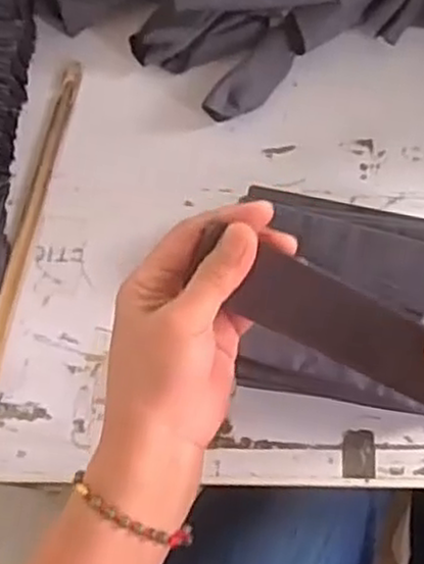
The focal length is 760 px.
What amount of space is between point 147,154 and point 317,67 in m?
0.15

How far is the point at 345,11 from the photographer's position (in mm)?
562

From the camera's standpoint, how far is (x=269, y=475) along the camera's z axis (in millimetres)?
507

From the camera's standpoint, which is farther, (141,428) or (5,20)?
(5,20)

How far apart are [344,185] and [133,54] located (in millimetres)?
188

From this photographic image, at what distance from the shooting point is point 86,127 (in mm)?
585

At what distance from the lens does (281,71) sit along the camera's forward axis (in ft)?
1.89

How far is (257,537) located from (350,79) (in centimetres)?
35.5

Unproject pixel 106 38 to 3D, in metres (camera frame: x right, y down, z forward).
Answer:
(-0.081, -0.188, 0.604)

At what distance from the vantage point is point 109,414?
1.247ft

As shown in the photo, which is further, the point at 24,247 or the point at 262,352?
the point at 24,247

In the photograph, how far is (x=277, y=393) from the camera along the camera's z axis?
0.52 meters

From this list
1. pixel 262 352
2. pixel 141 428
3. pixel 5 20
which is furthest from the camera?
pixel 5 20

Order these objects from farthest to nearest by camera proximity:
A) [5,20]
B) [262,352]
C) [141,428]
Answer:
[5,20]
[262,352]
[141,428]

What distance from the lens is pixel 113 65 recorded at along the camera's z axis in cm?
59.9

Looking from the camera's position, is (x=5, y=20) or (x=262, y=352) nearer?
(x=262, y=352)

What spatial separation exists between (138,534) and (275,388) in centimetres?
15.7

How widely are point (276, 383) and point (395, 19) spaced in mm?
293

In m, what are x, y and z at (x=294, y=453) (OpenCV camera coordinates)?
(0.056, 0.117, 0.508)

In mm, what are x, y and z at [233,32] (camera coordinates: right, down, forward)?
(16, -186, 578)

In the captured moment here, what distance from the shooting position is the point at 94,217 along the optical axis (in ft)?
1.84

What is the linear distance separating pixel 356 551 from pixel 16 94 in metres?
0.43

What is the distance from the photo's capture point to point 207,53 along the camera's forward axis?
0.58 meters
